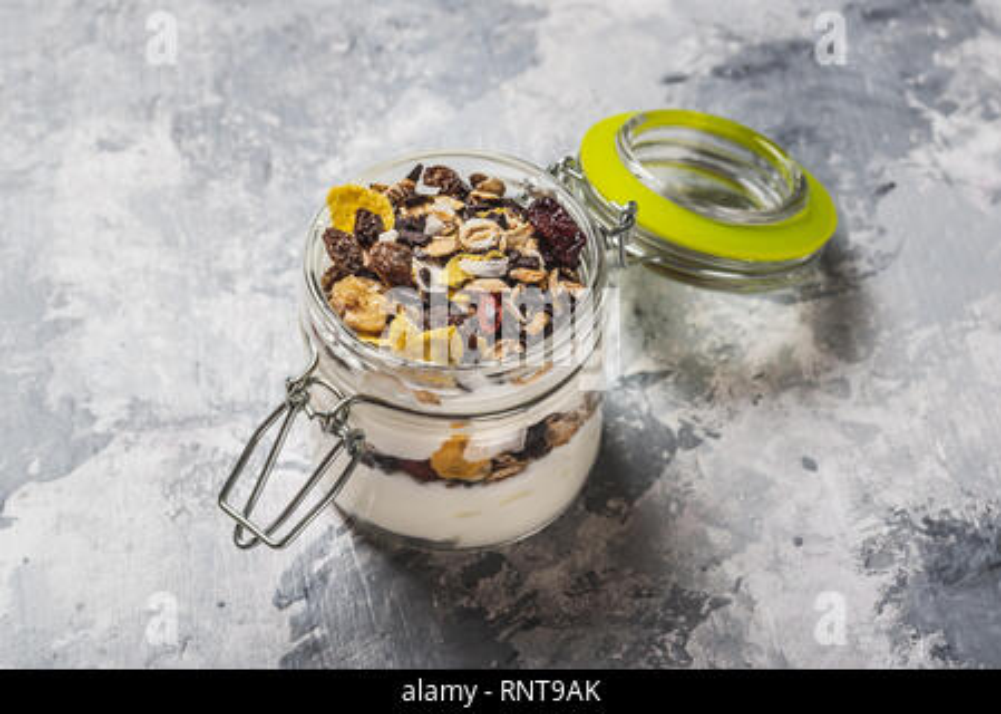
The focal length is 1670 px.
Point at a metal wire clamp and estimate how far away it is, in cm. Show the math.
Pixel: (288, 418)
Endpoints: (248, 547), (333, 387)
Size in the image = √((333 − 248)² + (547 − 387)²) = 181 px
Physical size ≈ 4.5 cm
Distance = focal length × physical size / size in the image = 1670 × 4.5 / 181 = 41.5 cm
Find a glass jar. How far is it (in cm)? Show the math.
Pixel: (558, 382)
Endpoints: (237, 543), (776, 146)
Size in the image = √((776 − 237)² + (543 − 146)²) = 669 px
Physical size ≈ 17.3 cm
Distance = focal length × physical size / size in the image = 1670 × 17.3 / 669 = 43.2 cm
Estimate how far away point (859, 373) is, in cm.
49.2
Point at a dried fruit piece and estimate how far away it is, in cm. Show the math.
Pixel: (556, 233)
Endpoints: (538, 199), (574, 266)
Size in the image = √((574 − 538)² + (266 − 199)²) = 76 px
Physical size ≈ 1.9 cm
Distance = focal length × physical size / size in the image = 1670 × 1.9 / 76 = 41.8 cm
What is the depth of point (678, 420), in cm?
47.9
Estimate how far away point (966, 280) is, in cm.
51.7
